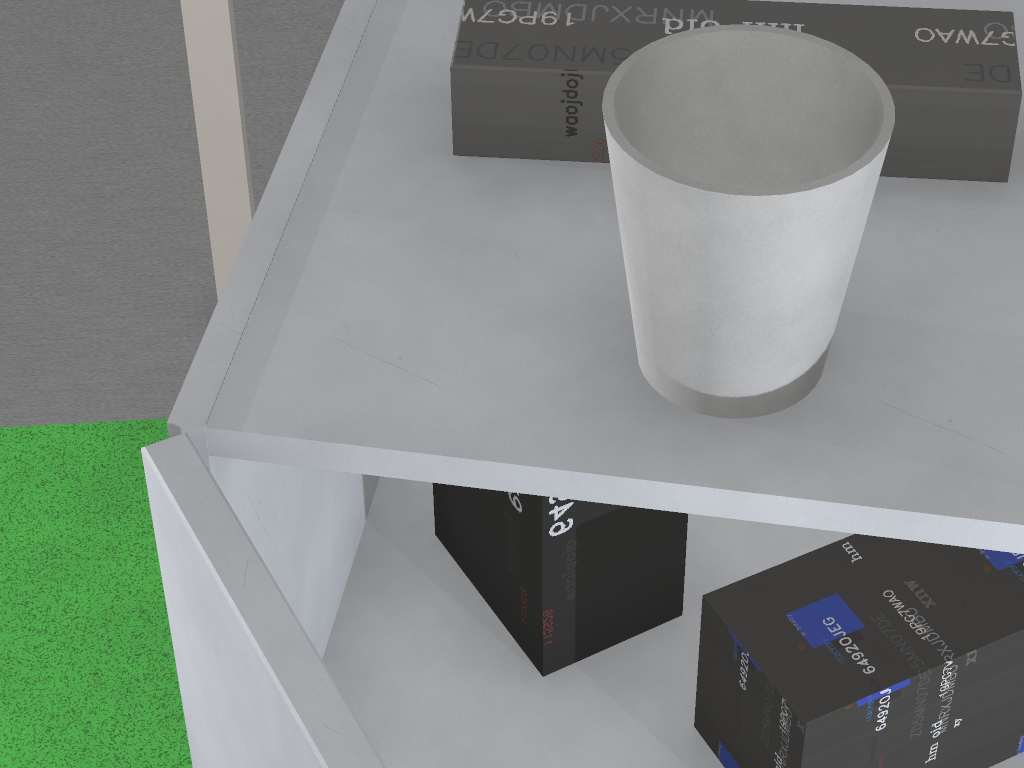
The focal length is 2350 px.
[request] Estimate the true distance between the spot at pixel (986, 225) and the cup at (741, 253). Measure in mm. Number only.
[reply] 147
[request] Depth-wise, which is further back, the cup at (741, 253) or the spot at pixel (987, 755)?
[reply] spot at pixel (987, 755)
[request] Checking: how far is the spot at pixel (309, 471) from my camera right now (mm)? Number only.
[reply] 813
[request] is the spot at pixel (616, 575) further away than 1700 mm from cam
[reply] no
